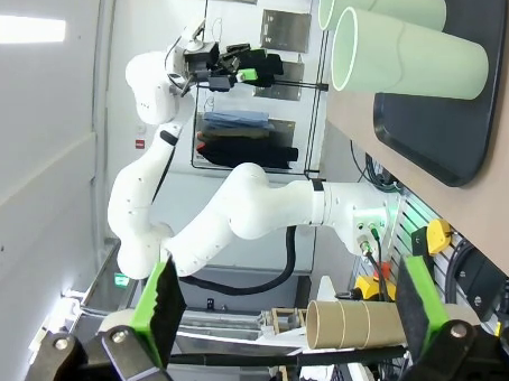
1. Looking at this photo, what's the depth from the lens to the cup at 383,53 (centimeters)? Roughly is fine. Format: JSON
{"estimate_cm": 37}
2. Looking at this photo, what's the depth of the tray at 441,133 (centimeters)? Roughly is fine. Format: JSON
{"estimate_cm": 49}
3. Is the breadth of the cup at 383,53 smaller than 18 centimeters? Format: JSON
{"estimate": true}
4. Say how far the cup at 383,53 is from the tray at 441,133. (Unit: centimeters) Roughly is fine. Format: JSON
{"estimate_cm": 18}
